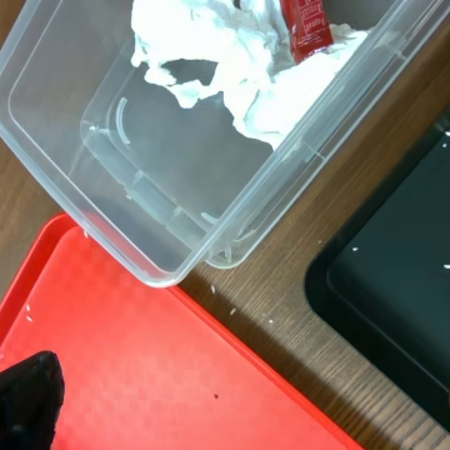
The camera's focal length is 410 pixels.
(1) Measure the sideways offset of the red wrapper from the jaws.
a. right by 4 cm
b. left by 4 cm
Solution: a. right by 4 cm
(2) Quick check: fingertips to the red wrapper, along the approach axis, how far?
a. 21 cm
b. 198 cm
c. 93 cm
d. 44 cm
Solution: a. 21 cm
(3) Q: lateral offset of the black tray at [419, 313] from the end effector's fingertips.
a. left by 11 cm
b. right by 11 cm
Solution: b. right by 11 cm
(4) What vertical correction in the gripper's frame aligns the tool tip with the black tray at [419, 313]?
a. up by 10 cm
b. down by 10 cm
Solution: b. down by 10 cm
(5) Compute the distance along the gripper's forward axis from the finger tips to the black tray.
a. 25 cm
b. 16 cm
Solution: b. 16 cm
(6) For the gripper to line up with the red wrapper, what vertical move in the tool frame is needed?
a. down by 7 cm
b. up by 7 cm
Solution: b. up by 7 cm
